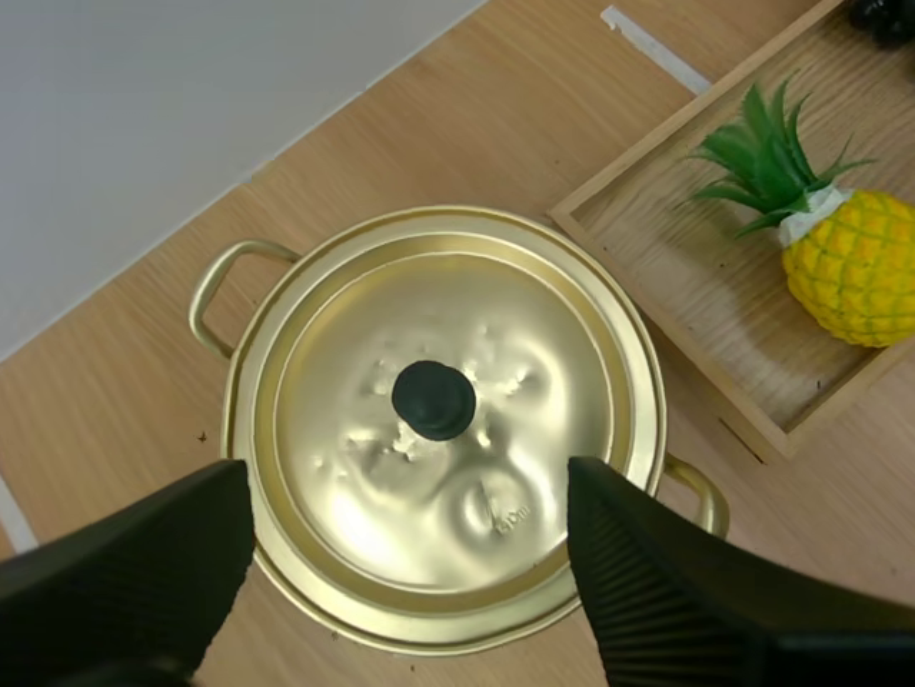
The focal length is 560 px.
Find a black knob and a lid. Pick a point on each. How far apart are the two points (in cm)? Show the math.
Black knob: pixel (433, 397), depth ≈ 18.7 cm
Lid: pixel (426, 368), depth ≈ 18.9 cm
Offset in the image plane ≈ 1.0 cm
Depth offset = 18.9 - 18.7 = 0.2 cm
Distance = sqrt(offset in the image plane^2 + depth offset^2) = sqrt(1.0^2 + 0.2^2) = 1.0 cm
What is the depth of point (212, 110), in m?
0.286
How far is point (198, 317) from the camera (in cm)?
21.7
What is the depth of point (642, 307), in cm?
26.5
